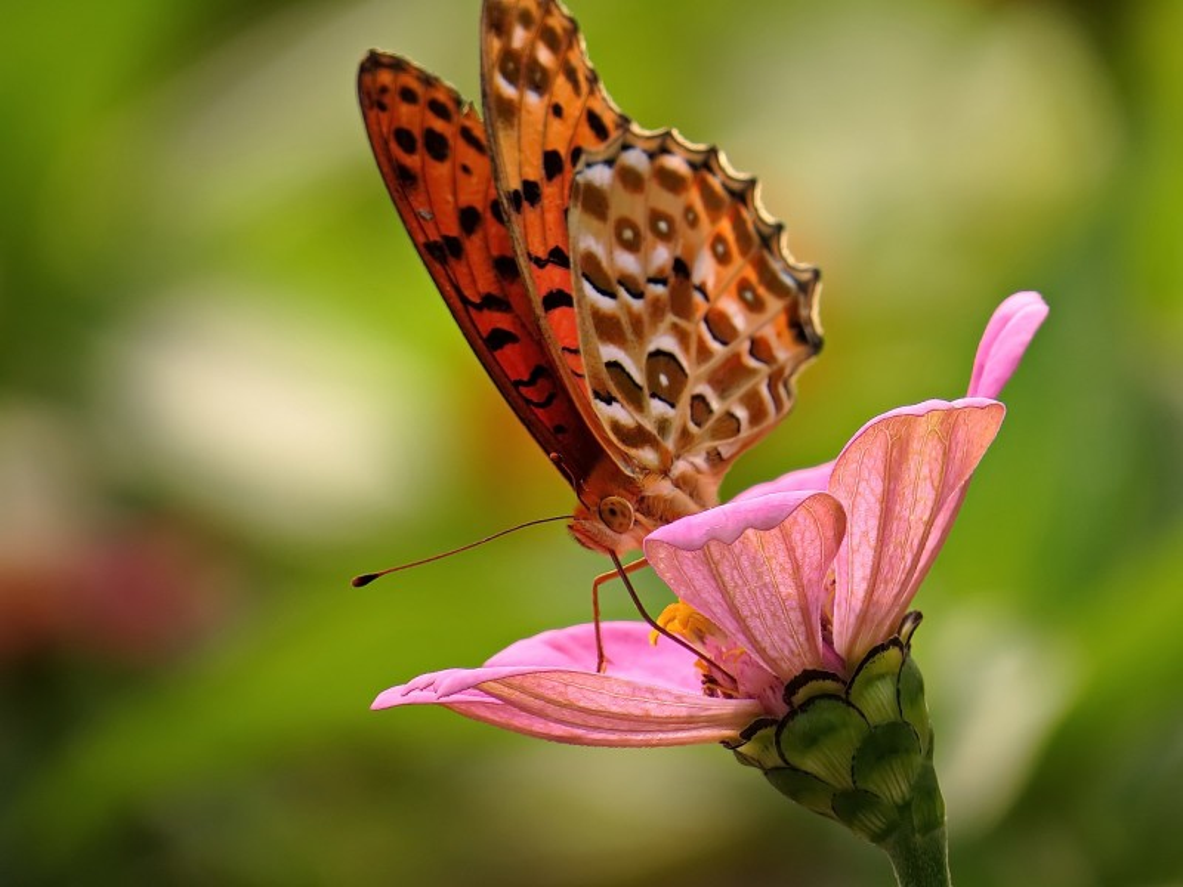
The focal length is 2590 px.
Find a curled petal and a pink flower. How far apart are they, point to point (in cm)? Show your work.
Curled petal: at (583, 697), depth ≈ 20.0 cm
Pink flower: at (757, 584), depth ≈ 19.7 cm
Offset in the image plane ≈ 1.6 cm
Depth offset = 20.0 - 19.7 = 0.3 cm
Straight-line distance = sqrt(offset in the image plane^2 + depth offset^2) = sqrt(1.6^2 + 0.3^2) = 1.6 cm
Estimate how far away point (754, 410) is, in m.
0.24
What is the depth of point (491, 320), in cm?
22.9
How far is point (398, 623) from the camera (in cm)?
28.7
